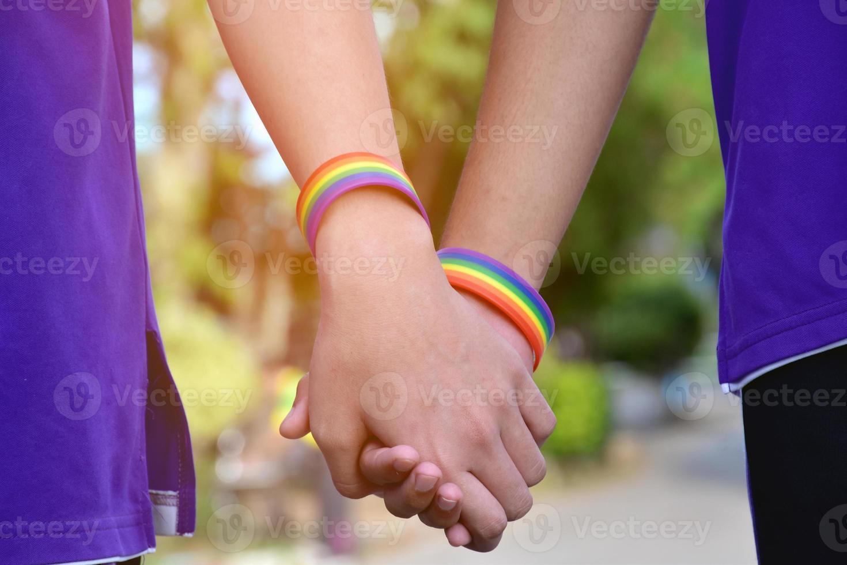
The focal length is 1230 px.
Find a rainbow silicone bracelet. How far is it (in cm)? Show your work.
Pixel: (347, 181)
Opposite edges: (298, 203), (400, 169)
Size in pixels = √((400 − 298)² + (203 − 169)²) = 108 px
True size ≈ 5.7 cm
Distance from the camera = focal length × true size / size in pixels = 1230 × 5.7 / 108 = 64.9 cm
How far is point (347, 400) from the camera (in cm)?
65.3
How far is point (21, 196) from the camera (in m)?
0.613
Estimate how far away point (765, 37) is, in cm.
61.6
